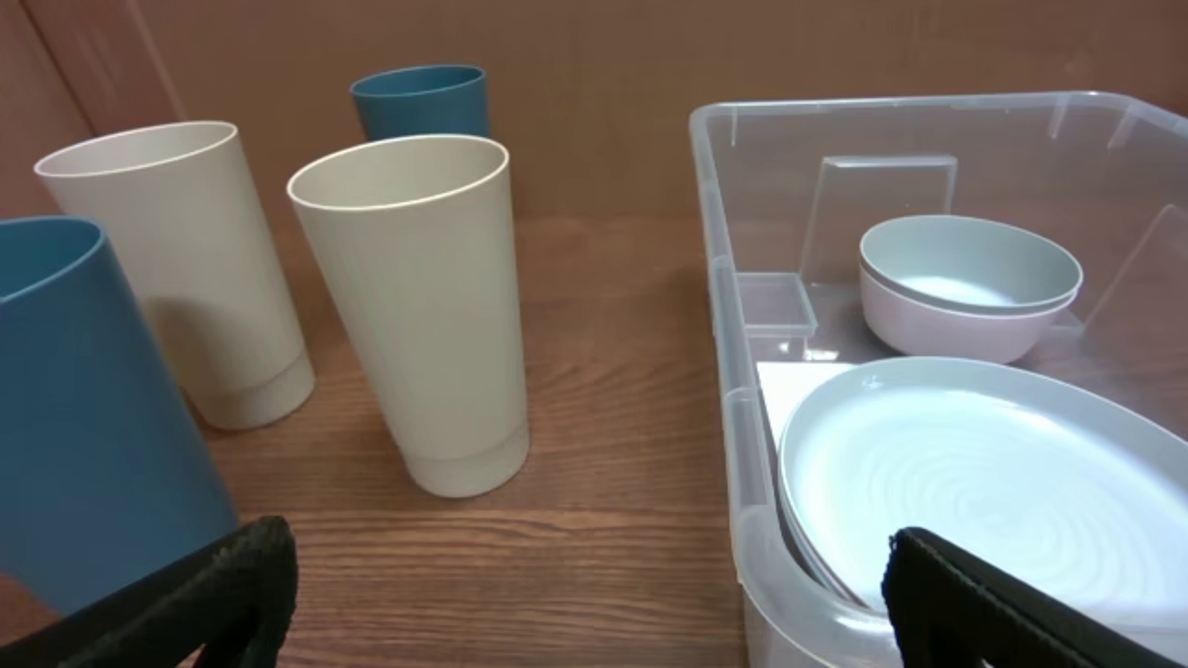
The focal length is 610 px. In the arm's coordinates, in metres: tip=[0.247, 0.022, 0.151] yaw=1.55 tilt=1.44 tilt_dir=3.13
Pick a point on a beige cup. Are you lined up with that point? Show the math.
Beige cup: pixel (401, 238)
Where the gripper would land, going straight down: below the image
Offset right in the image ≈ -0.072 m
Offset up in the image ≈ 0.143 m
Image right, in the arm's axes = (cos(yaw), sin(yaw)) = (cos(1.55), sin(1.55)) = (0.021, 1.000)
Image up, in the arm's axes = (-sin(yaw), cos(yaw)) = (-1.000, 0.021)
Move = offset right × image right + offset up × image up = -0.072 × (0.021, 1.000) + 0.143 × (-1.000, 0.021) = (-0.145, -0.069) m
Target = tip + move = (0.247, 0.022) + (-0.145, -0.069) = (0.102, -0.047) m
Length of the move = √((-0.145)² + (-0.069)²) = 0.161 m
Lined up (within 0.02 m)? 0.161 ≥ 0.02, so no
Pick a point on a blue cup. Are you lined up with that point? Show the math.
Blue cup: pixel (414, 101)
Where the gripper would land, going straight down: below the image
Offset right in the image ≈ -0.113 m
Offset up in the image ≈ 0.325 m
Image right, in the arm's axes = (cos(yaw), sin(yaw)) = (cos(1.55), sin(1.55)) = (0.021, 1.000)
Image up, in the arm's axes = (-sin(yaw), cos(yaw)) = (-1.000, 0.021)
Move = offset right × image right + offset up × image up = -0.113 × (0.021, 1.000) + 0.325 × (-1.000, 0.021) = (-0.327, -0.106) m
Target = tip + move = (0.247, 0.022) + (-0.327, -0.106) = (-0.080, -0.084) m
Length of the move = √((-0.327)² + (-0.106)²) = 0.344 m
Lined up (within 0.02 m)? 0.344 ≥ 0.02, so no
